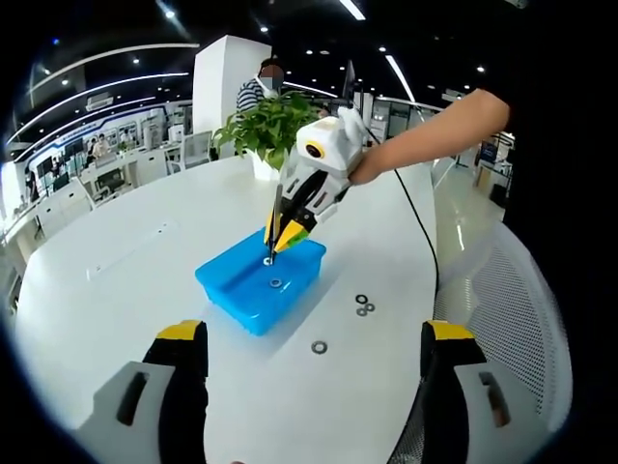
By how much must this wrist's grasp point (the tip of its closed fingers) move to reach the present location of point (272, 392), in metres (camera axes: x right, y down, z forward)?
(-0.047, 0.114, 0.050)

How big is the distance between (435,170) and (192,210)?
1.316m

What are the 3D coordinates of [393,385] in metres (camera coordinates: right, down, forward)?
(0.093, 0.177, 0.172)

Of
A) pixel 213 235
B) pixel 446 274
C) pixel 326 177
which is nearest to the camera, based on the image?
pixel 326 177

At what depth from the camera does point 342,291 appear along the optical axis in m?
0.306

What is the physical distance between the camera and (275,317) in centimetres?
24.5

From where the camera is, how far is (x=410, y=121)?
4.928 m

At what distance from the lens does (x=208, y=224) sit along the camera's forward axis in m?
0.452

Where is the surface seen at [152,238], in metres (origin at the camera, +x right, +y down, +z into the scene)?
(-0.390, 0.015, 0.381)

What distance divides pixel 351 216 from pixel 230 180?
50.7 centimetres

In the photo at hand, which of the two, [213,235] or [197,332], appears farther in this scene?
[213,235]

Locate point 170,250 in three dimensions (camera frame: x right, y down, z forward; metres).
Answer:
(-0.300, 0.040, 0.352)

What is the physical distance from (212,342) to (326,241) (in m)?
0.292

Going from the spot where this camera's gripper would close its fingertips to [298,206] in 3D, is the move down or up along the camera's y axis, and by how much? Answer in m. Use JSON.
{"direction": "up", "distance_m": 0.094}

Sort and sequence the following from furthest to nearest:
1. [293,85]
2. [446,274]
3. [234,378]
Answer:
[293,85] → [446,274] → [234,378]

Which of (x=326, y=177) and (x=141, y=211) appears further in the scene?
(x=141, y=211)

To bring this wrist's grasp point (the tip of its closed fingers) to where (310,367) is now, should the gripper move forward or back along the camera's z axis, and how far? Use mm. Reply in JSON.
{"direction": "forward", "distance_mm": 81}

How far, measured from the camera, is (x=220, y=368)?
0.180 m

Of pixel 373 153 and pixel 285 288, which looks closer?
pixel 285 288

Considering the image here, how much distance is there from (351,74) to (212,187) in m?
1.621

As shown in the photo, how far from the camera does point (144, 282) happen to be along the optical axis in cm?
26.7

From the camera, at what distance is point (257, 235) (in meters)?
0.338

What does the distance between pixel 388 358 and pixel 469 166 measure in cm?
673.7

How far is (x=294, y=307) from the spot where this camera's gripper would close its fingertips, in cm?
16.9

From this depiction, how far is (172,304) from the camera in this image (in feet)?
0.802

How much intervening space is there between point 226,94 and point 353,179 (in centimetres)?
342.4

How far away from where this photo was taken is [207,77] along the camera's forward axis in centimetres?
241.3
